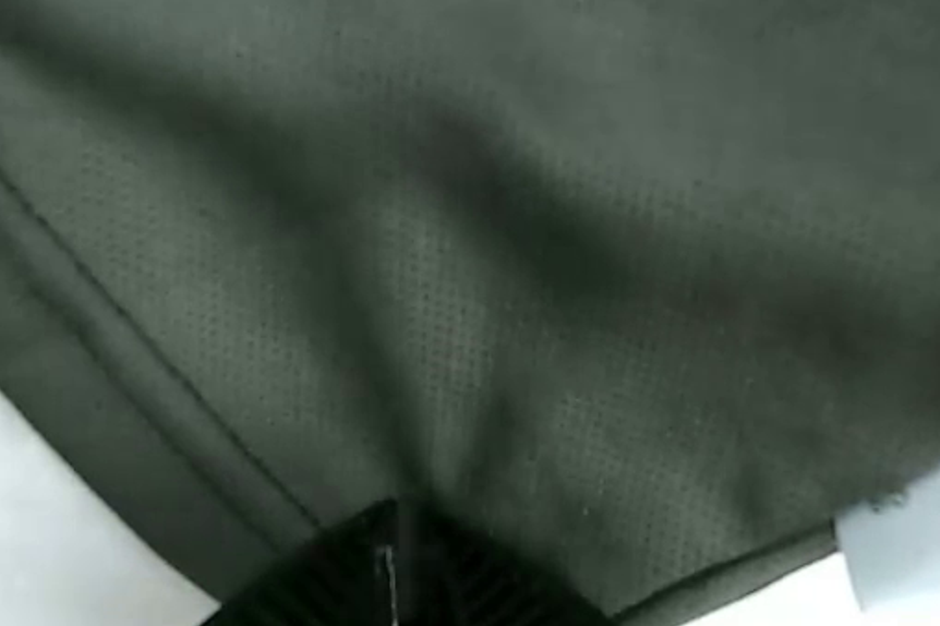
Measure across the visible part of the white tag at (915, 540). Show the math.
True size ≈ 1.4 cm
Opposite edges: (900, 494), (933, 593)
Size in the image = sqrt((933 - 900)^2 + (593 - 494)^2) = 104 px
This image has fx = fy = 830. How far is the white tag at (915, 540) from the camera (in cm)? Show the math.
Depth = focal length * true size / size in the image = 830 * 1.4 / 104 = 11.2 cm
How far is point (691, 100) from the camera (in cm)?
10.5
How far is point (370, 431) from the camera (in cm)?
12.0
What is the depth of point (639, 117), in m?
0.106
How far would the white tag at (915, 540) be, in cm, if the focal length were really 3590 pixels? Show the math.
Depth = focal length * true size / size in the image = 3590 * 1.4 / 104 = 48.3 cm
